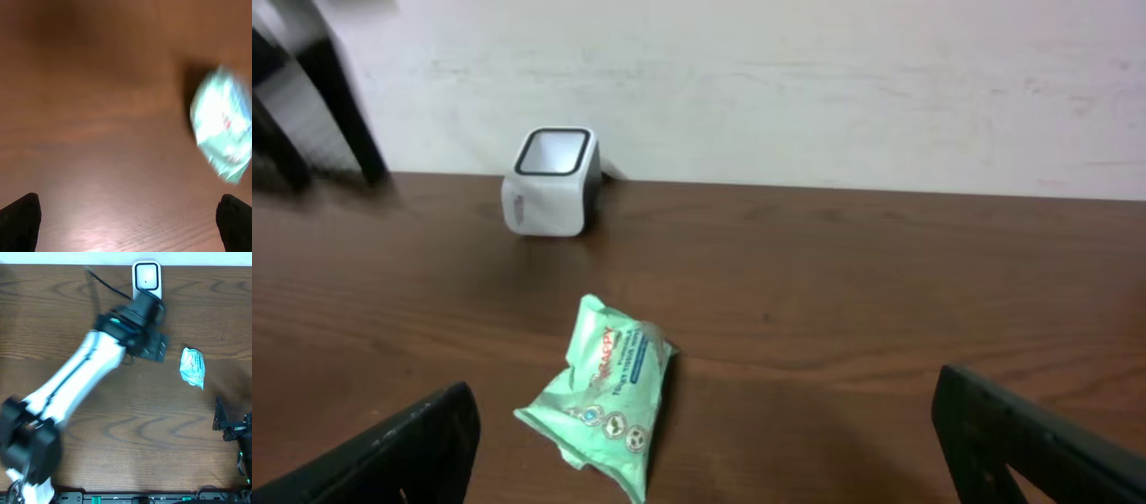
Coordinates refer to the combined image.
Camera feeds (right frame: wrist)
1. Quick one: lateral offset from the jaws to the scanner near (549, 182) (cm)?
14.9 left
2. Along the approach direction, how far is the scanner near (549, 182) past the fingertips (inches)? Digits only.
14.7
